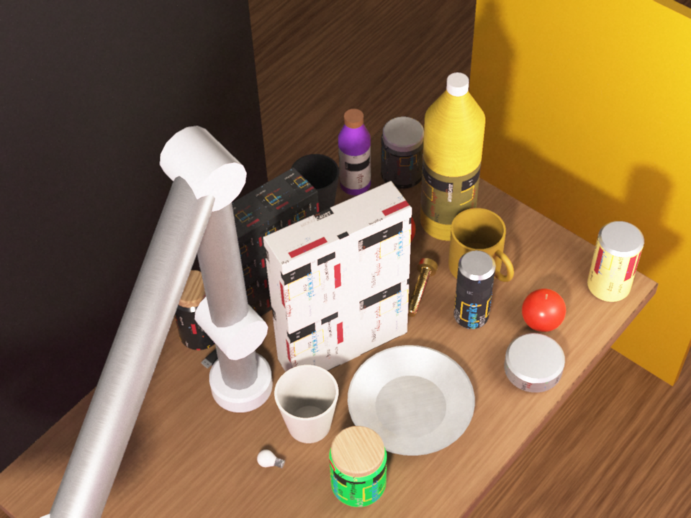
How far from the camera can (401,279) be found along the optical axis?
1705 millimetres

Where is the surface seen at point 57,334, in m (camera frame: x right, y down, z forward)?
(-0.528, 0.139, 2.229)

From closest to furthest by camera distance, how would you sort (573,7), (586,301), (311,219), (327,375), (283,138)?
(311,219) < (327,375) < (586,301) < (573,7) < (283,138)

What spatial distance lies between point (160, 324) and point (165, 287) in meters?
0.041

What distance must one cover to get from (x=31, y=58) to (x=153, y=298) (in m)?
0.639

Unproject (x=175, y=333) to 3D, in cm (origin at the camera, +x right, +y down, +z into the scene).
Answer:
(-25.7, 11.2, 183.3)

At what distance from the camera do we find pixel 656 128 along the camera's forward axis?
2039mm

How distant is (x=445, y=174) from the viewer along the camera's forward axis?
180.4 centimetres

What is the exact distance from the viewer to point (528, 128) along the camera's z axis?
2265 mm

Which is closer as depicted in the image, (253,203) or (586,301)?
(253,203)

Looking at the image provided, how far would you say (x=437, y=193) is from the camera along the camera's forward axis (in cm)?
184.5

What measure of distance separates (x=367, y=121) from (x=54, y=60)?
1.218 m

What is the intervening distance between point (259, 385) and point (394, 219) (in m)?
0.333

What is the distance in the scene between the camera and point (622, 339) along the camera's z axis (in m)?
2.502

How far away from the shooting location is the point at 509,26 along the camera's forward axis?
6.957ft

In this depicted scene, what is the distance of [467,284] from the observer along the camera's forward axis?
1736 mm

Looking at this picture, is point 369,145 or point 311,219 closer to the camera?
point 311,219
